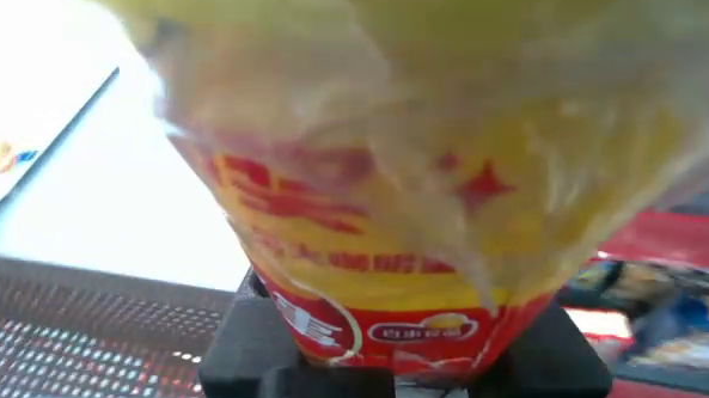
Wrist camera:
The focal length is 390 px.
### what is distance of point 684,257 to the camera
Point 684,257 lies at roughly 25.9 cm from the camera.

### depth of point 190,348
Point 190,348 is at a depth of 33.8 cm.

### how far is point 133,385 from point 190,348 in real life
Point 190,348 and point 133,385 are 5.5 cm apart.

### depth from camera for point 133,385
Point 133,385 is at a depth of 32.8 cm.

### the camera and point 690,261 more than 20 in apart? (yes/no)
no

